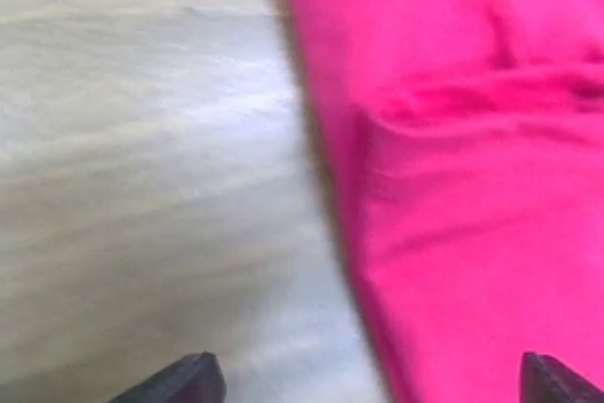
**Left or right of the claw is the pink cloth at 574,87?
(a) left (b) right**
b

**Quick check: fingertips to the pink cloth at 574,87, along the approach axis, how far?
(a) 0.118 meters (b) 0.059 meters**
a

